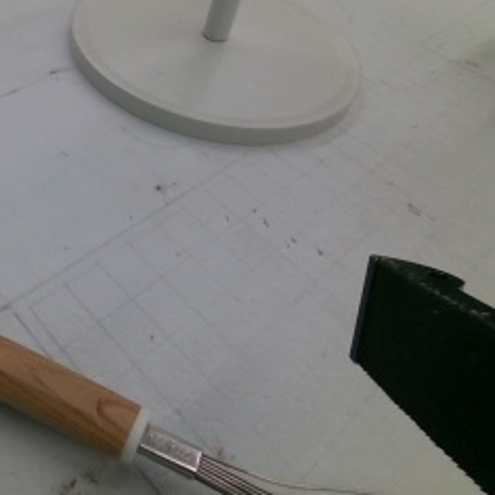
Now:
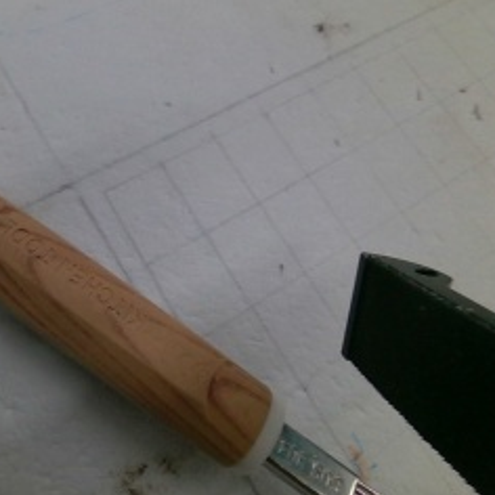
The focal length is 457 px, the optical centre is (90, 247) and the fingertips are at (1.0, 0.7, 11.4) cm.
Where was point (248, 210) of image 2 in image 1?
[125, 304]
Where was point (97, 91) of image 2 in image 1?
[20, 246]
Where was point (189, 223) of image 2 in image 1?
[87, 318]
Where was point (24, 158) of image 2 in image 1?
out of view
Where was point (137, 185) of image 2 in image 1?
[51, 300]
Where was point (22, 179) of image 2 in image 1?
out of view
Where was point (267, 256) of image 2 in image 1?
[141, 331]
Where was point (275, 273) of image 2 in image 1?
[148, 341]
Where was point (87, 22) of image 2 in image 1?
[9, 206]
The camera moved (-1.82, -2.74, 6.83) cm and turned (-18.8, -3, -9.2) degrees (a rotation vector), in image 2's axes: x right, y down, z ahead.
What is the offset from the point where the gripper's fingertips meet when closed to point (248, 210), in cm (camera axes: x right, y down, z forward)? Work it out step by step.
In image 1: (125, 304)
Lens distortion: small
Corrected for the turn = (125, 304) rotated by (18.8, 3, 9.2) degrees = (152, 160)
Disparity in x = 152 - 248 = -96 px
Pixels from centre = 152 - 90 = 62 px
Depth = (focal length * move right - pixels from centre * move ahead) / disparity = (457 * (-1.82) - 62 * 6.83) / (-96) = (-831.74 - 423.46) / (-96) = -1255.2 / (-96) = 13.1 cm
Right of the camera = (x - centre x) * depth / focal length = (248 - 90) * 13.1 / 457 = 4.5 cm
Down from the camera = (y - centre y) * depth / focal length = (210 - 247) * 13.1 / 457 = -1.1 cm
From the fingertips = (right, down, depth) - fingertips = (4.5, -1.1, 13.1) - (1.0, 0.7, 11.4) = (3.5, -1.8, 1.7) cm
Between the fingers? no
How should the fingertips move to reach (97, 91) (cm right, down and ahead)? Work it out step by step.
In image 1: (20, 246)
Lens distortion: small
Corrected for the turn = (20, 246) rotated by (18.8, 3, 9.2) degrees = (55, 81)
Disparity in x = 55 - 97 = -42 px
Pixels from centre = 55 - 90 = -35 px
Depth = (focal length * move right - pixels from centre * move ahead) / disparity = (457 * (-1.82) - (-35) * 6.83) / (-42) = (-831.74 - (-239.05)) / (-42) = -592.69 / (-42) = 14.1 cm
Right of the camera = (x - centre x) * depth / focal length = (97 - 90) * 14.1 / 457 = 0.2 cm
Down from the camera = (y - centre y) * depth / focal length = (91 - 247) * 14.1 / 457 = -4.8 cm
From the fingertips = (right, down, depth) - fingertips = (0.2, -4.8, 14.1) - (1.0, 0.7, 11.4) = (-0.8, -5.5, 2.7) cm
Between the fingers? no
